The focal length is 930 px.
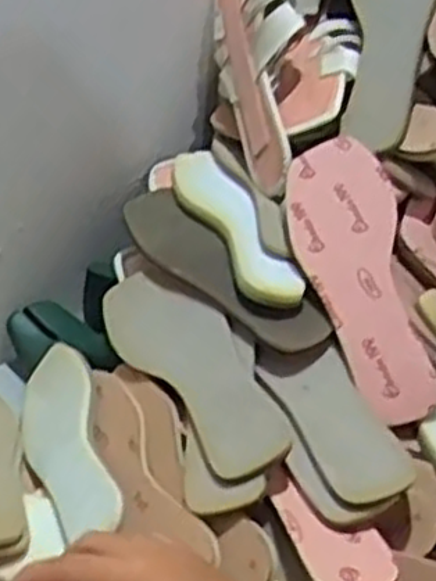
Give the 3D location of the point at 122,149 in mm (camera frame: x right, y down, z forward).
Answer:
(-90, -133, 880)

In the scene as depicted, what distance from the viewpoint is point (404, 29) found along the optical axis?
0.860 metres

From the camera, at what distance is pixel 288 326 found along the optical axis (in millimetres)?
706

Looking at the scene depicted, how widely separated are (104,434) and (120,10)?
393mm

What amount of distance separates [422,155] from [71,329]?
0.363 metres

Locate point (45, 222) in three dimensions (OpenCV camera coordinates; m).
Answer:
(-0.157, -0.062, 0.841)

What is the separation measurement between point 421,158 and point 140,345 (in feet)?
0.873

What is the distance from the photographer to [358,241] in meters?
0.723

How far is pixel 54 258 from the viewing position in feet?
2.843

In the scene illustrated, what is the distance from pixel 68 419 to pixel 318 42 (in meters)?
0.390

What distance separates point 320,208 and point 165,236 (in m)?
0.137

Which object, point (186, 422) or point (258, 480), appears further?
point (186, 422)

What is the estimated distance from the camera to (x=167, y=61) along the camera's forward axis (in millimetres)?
893

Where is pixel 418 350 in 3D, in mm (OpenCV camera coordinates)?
(147, 44, 699)

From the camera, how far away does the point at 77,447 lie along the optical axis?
717 mm

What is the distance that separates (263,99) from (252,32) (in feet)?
0.187

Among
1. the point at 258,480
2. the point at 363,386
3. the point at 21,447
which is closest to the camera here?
the point at 258,480

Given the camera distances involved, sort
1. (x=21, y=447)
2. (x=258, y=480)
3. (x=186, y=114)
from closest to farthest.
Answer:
1. (x=258, y=480)
2. (x=21, y=447)
3. (x=186, y=114)

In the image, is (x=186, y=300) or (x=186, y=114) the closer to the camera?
(x=186, y=300)

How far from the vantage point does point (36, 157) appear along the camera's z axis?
0.805m

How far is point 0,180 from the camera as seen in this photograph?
799 millimetres

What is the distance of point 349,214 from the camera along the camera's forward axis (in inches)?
28.81

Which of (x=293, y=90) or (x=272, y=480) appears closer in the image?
(x=272, y=480)
